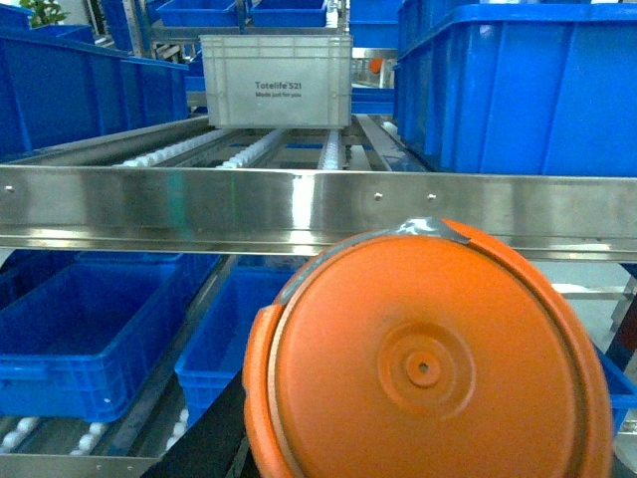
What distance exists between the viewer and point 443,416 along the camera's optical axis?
7.0cm

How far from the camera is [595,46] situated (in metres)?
0.372

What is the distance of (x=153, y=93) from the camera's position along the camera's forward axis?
1020 mm

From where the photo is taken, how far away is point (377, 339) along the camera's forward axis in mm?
73

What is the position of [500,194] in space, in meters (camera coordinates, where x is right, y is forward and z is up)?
(0.181, 0.416, 0.055)

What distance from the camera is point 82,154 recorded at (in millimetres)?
586

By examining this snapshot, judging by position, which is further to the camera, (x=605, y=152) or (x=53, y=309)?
(x=53, y=309)

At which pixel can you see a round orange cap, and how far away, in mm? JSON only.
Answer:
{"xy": [428, 358], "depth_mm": 72}

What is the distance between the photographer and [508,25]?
369mm

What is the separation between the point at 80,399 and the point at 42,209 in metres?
0.463

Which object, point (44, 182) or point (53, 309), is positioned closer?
point (44, 182)

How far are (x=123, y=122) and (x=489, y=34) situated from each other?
28.95 inches

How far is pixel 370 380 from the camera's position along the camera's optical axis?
7.2 cm

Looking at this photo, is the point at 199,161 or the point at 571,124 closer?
the point at 571,124

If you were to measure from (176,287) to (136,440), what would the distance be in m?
0.418

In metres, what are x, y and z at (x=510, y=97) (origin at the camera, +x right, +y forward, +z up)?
(0.182, 0.393, 0.149)

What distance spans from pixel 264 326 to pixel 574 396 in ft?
0.180

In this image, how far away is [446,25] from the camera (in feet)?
1.279
